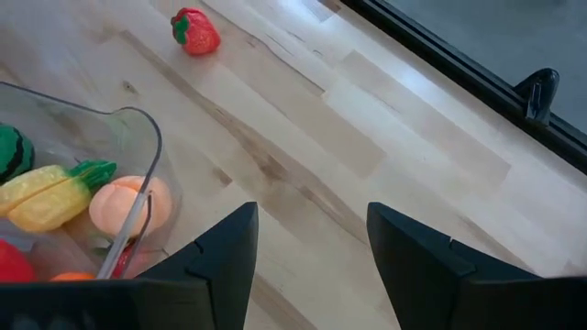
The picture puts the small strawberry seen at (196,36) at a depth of 312 mm.
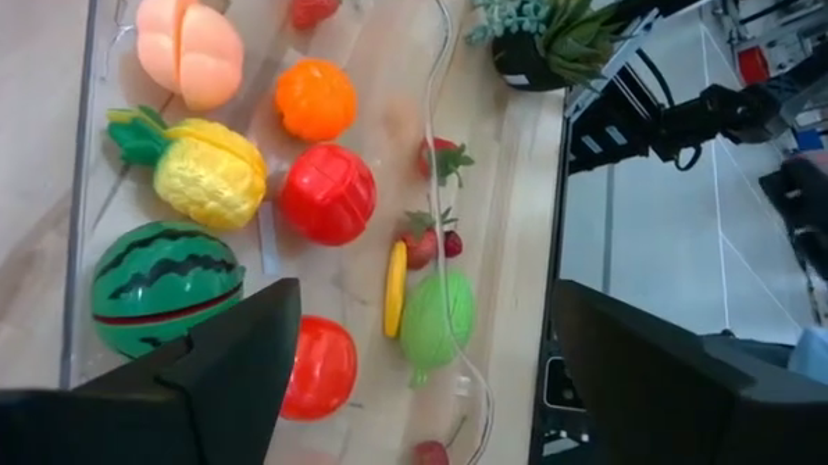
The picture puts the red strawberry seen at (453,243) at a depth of 346 mm.
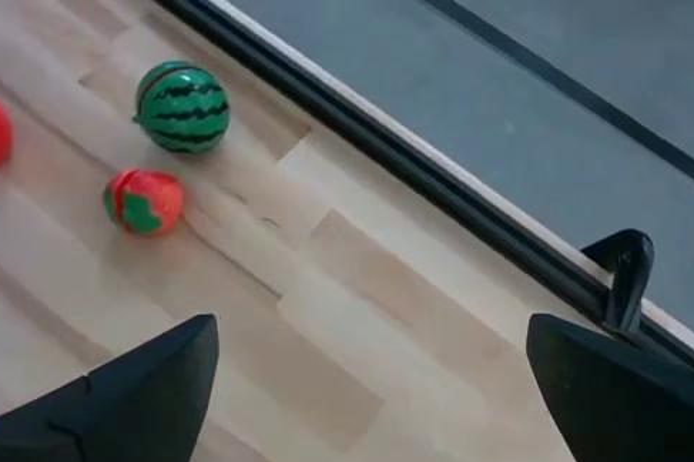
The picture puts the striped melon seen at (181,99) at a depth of 300 mm.
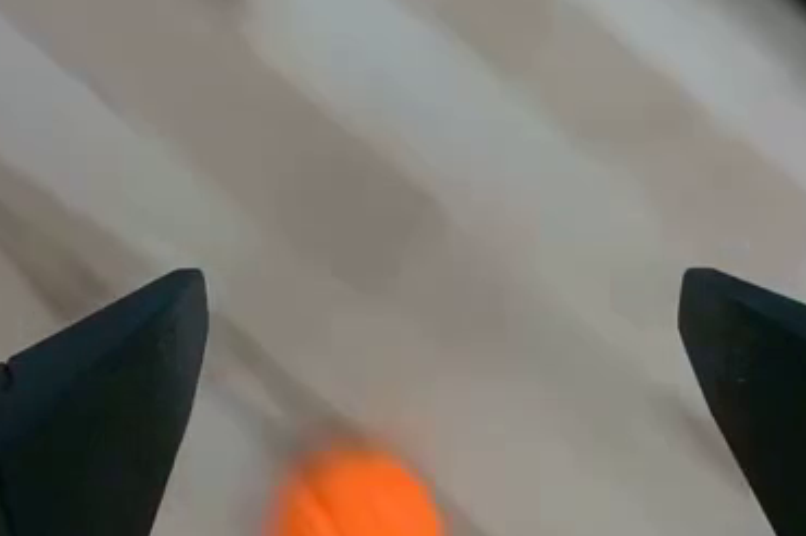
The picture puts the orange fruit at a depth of 195 mm.
